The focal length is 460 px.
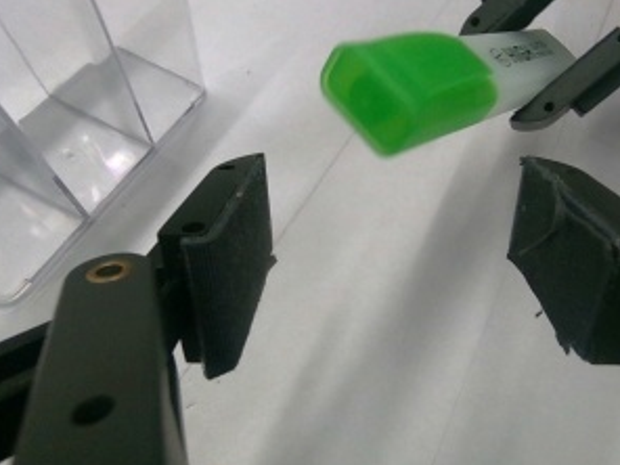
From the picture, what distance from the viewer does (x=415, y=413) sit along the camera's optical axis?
0.534ft

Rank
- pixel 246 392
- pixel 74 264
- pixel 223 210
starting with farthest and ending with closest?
pixel 74 264 > pixel 246 392 > pixel 223 210

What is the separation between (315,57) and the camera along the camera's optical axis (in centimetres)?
24.5

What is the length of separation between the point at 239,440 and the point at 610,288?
12.9cm

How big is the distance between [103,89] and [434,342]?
162 millimetres

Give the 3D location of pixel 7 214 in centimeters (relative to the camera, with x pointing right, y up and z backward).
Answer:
(-11.9, 0.7, -19.5)

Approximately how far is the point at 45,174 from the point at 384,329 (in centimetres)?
13.3

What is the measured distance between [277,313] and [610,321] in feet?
0.41

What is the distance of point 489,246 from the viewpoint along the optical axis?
19.6 centimetres

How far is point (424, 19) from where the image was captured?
0.27m

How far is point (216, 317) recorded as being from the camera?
8.5 centimetres

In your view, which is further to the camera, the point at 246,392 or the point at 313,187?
the point at 313,187

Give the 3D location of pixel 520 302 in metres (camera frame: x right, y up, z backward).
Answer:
(0.090, -0.030, -0.184)

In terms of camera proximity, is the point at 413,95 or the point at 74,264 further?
the point at 74,264

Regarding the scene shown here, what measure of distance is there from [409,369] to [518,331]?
49 millimetres

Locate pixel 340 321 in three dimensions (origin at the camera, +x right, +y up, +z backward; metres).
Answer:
(0.012, -0.035, -0.178)

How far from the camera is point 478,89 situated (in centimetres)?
10.7

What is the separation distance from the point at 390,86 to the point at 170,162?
0.454ft

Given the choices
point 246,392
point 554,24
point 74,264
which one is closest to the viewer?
point 246,392

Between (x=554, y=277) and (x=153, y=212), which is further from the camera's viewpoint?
(x=153, y=212)

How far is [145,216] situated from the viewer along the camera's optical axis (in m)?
0.20

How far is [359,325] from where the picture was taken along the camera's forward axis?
0.582 ft

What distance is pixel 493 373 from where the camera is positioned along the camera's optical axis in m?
0.17
